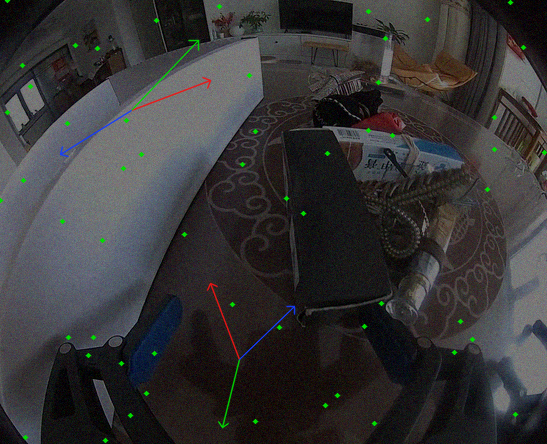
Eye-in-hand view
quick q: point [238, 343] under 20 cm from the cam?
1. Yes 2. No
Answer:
1.
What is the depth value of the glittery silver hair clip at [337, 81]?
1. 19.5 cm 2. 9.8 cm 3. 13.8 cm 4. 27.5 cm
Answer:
1.
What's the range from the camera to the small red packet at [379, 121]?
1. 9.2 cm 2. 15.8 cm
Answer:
2.
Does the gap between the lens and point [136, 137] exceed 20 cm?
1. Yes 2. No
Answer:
2.
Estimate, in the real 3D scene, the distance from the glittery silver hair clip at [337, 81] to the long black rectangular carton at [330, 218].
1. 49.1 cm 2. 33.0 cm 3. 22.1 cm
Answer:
3.
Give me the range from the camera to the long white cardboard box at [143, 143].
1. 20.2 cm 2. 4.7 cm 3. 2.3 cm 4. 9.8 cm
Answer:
4.
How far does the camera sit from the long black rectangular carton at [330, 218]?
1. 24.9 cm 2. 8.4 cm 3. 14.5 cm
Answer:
2.
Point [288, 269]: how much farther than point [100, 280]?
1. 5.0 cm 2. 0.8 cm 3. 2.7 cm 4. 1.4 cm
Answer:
1.
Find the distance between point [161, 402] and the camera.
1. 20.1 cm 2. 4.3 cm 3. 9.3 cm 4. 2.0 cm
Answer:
3.
